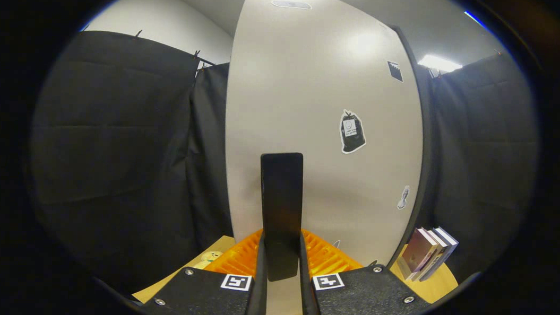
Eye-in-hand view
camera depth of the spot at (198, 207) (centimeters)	98
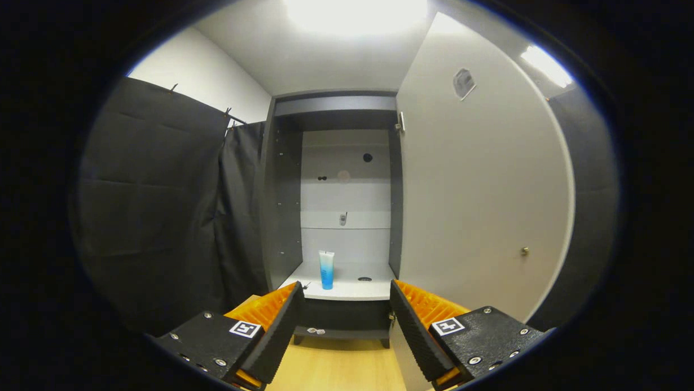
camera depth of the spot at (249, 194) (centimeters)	101
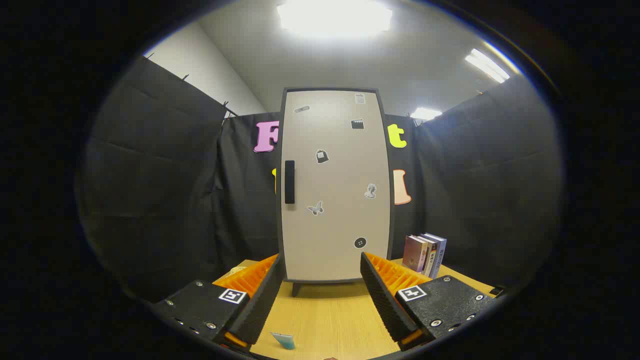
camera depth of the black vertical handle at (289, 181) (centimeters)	44
